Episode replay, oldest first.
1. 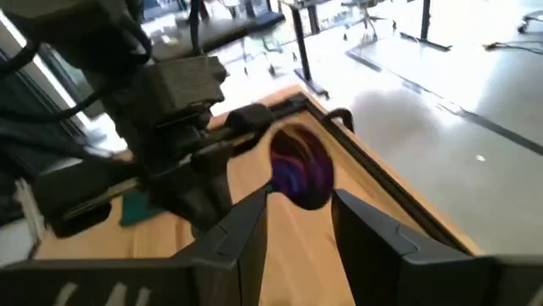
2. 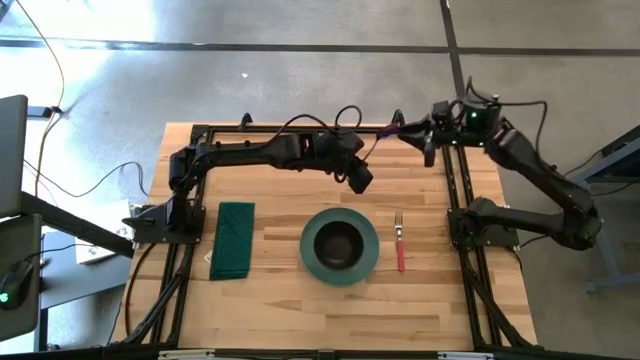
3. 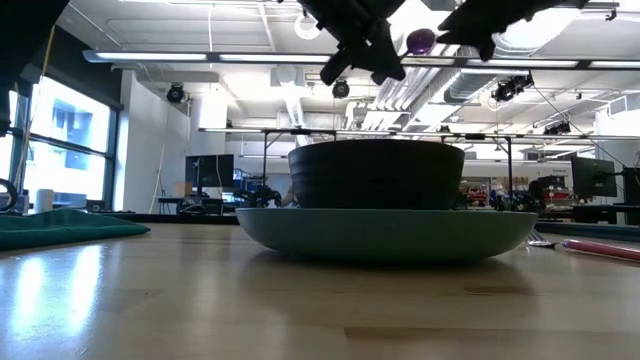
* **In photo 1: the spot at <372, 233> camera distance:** 7.1 centimeters
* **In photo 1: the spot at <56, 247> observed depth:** 60.4 centimeters
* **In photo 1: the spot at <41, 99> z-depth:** 276.6 centimeters
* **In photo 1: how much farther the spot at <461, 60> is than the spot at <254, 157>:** 218.8 centimeters
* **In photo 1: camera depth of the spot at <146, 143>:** 20.6 centimeters
